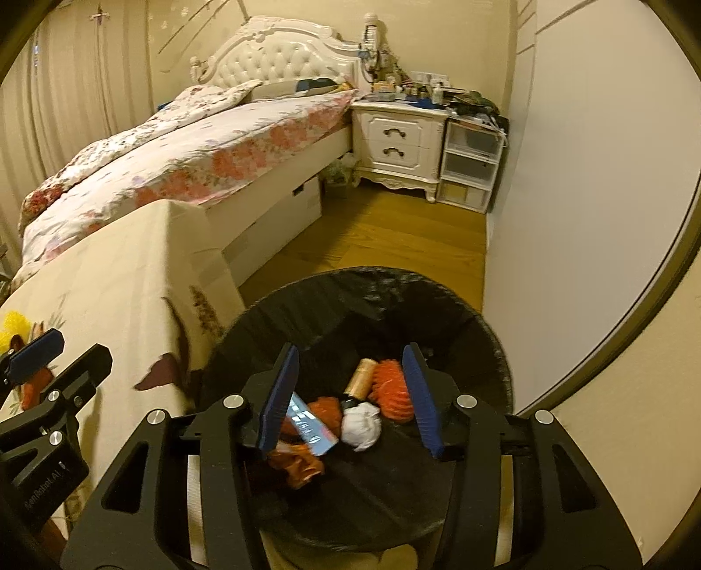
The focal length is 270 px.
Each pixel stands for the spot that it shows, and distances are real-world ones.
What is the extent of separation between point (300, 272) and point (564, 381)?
3.266 feet

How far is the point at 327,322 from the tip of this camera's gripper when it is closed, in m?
0.16

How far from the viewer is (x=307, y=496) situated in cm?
17.5

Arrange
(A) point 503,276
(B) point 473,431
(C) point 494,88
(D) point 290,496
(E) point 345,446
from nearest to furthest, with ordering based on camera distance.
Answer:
(B) point 473,431, (D) point 290,496, (E) point 345,446, (A) point 503,276, (C) point 494,88

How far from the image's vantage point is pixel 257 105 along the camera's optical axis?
3.824 ft

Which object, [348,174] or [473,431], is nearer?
[473,431]

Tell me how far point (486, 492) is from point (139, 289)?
0.26 metres

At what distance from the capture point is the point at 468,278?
1.07 metres

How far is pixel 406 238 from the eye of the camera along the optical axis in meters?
1.26

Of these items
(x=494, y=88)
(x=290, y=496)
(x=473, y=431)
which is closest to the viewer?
(x=473, y=431)

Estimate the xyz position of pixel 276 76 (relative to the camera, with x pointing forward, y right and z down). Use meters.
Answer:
(1.541, -0.569, -1.550)

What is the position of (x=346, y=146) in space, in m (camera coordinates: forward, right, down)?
(1.414, -0.032, -0.785)

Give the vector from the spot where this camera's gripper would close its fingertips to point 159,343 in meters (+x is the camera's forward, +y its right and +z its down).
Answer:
(0.017, -0.131, 0.004)

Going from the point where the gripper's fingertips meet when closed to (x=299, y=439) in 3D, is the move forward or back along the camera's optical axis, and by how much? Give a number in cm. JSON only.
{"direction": "forward", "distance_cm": 8.2}

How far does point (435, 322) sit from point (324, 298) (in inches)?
4.77

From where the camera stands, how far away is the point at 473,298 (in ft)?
3.25

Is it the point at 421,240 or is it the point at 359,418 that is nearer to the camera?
the point at 359,418

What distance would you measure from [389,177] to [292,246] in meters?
0.72

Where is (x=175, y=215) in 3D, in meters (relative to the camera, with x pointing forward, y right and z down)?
(0.298, -0.235, -0.090)

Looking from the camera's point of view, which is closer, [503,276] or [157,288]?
[157,288]

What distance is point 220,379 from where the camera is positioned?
21.6 cm

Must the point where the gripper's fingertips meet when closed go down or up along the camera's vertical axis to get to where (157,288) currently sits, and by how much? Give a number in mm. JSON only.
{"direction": "up", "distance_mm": 32}

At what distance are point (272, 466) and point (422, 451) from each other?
0.14m

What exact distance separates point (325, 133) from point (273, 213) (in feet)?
1.63

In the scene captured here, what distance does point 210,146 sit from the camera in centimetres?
65.4

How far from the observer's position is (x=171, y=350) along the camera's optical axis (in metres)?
0.15

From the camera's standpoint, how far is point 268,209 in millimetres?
1016
